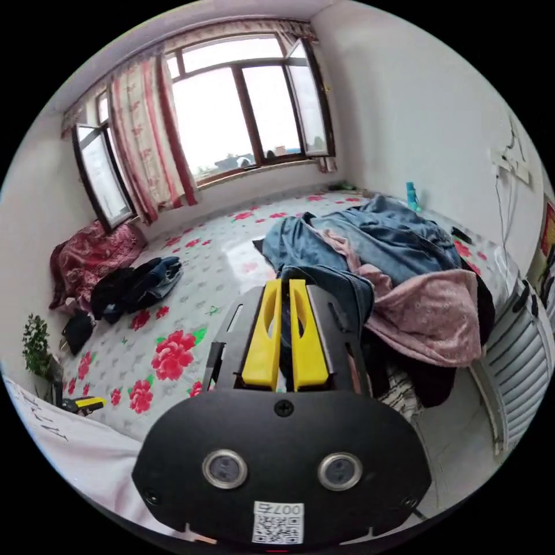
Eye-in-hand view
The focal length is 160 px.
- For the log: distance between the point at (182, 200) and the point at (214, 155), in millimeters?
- 640 millimeters.
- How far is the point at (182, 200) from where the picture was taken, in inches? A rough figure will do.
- 55 inches.
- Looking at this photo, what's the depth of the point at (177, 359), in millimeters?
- 433 millimeters.
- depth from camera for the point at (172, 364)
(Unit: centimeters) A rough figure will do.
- 42 centimeters.
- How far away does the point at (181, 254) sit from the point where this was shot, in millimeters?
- 1042 millimeters.
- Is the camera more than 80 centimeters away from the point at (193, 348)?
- No.
